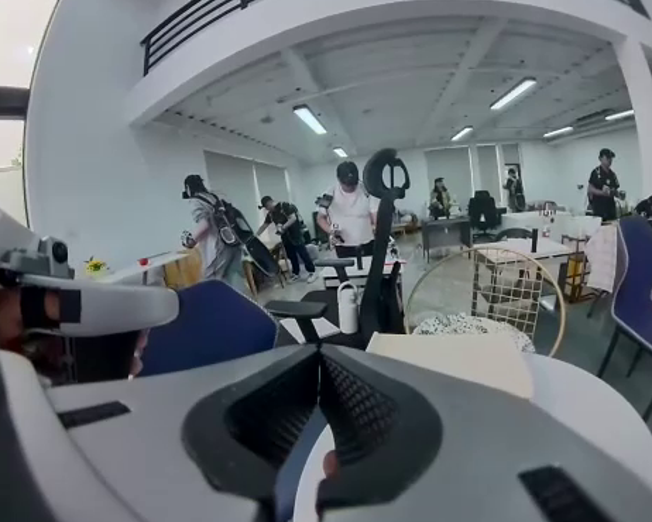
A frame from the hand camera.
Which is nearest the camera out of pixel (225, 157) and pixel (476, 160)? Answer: Should be pixel (225, 157).
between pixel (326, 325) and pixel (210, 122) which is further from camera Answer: That would be pixel (210, 122).
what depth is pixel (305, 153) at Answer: It's 4.86 m away.
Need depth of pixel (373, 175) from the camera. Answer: Roughly 0.67 m from the viewpoint.
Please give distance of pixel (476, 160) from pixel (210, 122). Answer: approx 5.98 m
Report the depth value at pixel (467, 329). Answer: That's 0.68 m.
